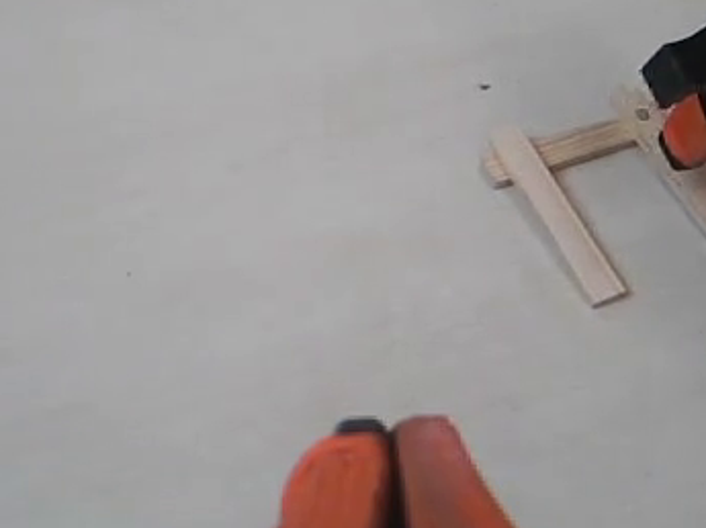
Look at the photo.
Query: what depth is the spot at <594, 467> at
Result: 43.5 cm.
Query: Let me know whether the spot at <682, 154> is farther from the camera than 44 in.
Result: No.
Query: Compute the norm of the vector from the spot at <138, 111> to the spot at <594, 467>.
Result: 30.9 cm.
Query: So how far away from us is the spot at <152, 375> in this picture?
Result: 46.3 cm.
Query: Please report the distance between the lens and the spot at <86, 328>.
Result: 47.8 cm.
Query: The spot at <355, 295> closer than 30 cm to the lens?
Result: No.
